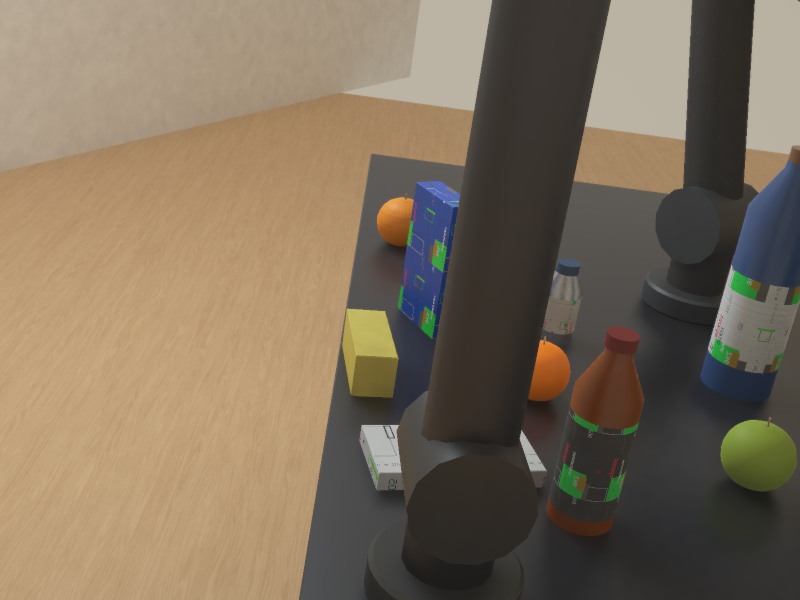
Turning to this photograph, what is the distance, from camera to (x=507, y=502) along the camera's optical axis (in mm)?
769

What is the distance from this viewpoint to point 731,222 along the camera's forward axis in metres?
1.434

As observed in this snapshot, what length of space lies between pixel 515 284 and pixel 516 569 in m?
0.272

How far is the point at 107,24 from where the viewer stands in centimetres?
399.9

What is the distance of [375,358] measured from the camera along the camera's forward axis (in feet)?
3.745

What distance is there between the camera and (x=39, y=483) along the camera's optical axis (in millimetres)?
2076

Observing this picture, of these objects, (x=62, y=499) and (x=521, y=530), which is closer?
(x=521, y=530)

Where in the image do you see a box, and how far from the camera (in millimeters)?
[428,254], 1313 millimeters

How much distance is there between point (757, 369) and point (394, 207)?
0.593 metres

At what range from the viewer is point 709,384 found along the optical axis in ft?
4.265

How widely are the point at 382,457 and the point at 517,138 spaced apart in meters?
0.435

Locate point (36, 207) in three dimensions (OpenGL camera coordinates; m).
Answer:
(-1.223, 0.311, -3.477)

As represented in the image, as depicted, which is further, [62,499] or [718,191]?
[62,499]

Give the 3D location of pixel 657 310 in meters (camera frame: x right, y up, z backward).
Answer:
(0.376, -0.015, -1.507)

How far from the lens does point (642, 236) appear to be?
1829 mm

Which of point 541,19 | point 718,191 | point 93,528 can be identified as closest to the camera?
point 541,19

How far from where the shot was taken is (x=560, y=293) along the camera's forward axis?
52.45 inches

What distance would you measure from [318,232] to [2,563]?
1958mm
